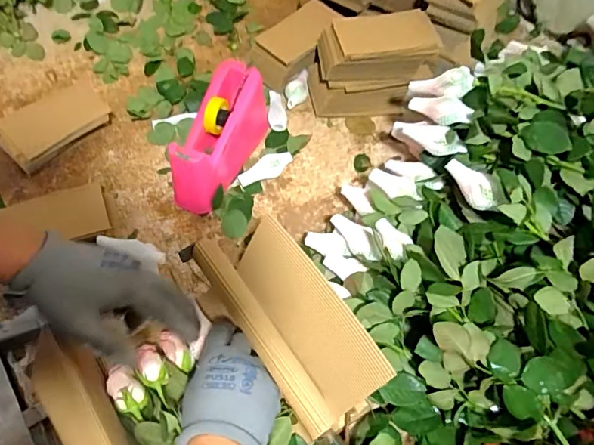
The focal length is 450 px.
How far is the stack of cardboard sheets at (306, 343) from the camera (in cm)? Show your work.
Opposite edges: (214, 241), (336, 431)
Physical span ≈ 22.2 cm
Apparent span = √((336 - 214)² + (431 - 241)²) = 226 px
Distance from the camera = focal length × physical span / apparent span = 450 × 22.2 / 226 = 44.2 cm
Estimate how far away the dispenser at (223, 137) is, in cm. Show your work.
Opposite edges: (258, 70), (175, 203)
Physical span ≈ 22.6 cm
Apparent span = √((258 - 175)² + (203 - 70)²) = 157 px
Distance from the camera = focal length × physical span / apparent span = 450 × 22.6 / 157 = 64.8 cm
